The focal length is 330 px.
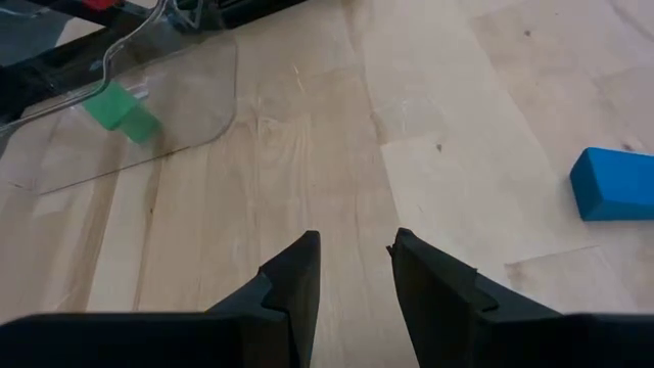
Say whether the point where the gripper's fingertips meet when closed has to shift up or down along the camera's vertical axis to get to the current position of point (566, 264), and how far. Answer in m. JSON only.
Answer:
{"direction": "down", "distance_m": 0.021}

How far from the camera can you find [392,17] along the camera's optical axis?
0.299m

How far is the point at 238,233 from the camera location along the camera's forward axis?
234 millimetres

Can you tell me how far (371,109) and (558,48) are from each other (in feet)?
0.446

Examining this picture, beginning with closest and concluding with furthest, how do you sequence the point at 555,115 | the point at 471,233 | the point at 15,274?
the point at 471,233, the point at 555,115, the point at 15,274

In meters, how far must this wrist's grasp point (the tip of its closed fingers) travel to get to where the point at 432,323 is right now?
0.038

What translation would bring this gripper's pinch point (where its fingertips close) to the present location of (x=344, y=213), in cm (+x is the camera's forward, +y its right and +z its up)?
(10.8, -0.1, 0.0)

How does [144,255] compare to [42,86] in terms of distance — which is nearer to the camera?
[144,255]

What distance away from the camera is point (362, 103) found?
0.259 m

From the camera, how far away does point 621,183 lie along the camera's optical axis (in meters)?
0.156

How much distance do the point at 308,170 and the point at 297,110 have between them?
62 millimetres

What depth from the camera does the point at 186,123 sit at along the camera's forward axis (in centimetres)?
30.9

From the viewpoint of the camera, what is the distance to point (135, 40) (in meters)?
0.202

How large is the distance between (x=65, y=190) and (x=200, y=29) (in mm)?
207

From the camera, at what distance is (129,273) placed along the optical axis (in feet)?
0.805

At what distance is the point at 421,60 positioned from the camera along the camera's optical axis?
26.3 cm

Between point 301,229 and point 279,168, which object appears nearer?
point 301,229

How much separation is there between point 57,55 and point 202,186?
32.2 cm

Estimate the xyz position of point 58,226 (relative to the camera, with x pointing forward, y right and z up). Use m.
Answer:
(0.295, -0.244, -0.037)

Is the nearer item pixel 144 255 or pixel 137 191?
pixel 144 255

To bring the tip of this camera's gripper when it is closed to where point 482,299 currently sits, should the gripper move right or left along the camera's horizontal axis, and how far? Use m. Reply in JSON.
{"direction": "right", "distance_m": 0.019}

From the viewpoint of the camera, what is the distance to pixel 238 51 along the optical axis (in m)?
0.347

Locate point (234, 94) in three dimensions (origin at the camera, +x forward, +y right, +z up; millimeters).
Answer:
(311, -90, 85)

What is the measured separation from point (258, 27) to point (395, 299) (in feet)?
1.034

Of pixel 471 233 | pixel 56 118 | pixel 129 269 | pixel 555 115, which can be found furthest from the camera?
pixel 56 118

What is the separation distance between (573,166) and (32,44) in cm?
62.2

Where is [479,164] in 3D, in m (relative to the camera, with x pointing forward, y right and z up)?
(0.206, 0.093, 0.013)
